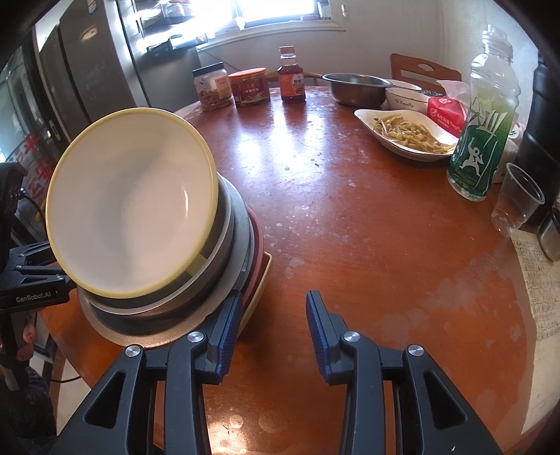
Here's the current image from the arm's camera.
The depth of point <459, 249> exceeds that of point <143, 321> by 6.1 cm.
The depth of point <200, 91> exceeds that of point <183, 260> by 37.2 cm.
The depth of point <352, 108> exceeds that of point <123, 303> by 30.9 cm.
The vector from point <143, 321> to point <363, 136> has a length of 37.0 cm.
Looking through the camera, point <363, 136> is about 30.6 cm away.
